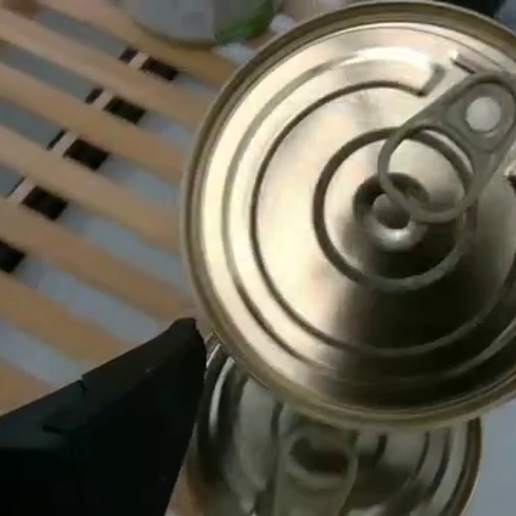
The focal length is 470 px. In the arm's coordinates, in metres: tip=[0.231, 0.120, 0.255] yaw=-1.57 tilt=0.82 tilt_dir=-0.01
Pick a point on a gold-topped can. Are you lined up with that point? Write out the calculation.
Gold-topped can: at (397, 215)
Spot straight below the gripper: (365, 342)
Error right in the image ≈ 0.005 m
Error up in the image ≈ 0.020 m
Image right, in the arm's axes = (cos(yaw), sin(yaw)) = (cos(-1.57), sin(-1.57)) = (0.001, -1.000)
Image up, in the arm's axes = (-sin(yaw), cos(yaw)) = (1.000, 0.001)
Move = error right · image right + error up · image up = 0.005 · (0.001, -1.000) + 0.020 · (1.000, 0.001) = (0.020, -0.005) m
Target = tip + move = (0.231, 0.120) + (0.020, -0.005) = (0.251, 0.115) m
Length of the move = √(0.020² + (-0.005)²) = 0.021 m
Lined up (within 0.02 m)? 0.021 ≥ 0.02, so no
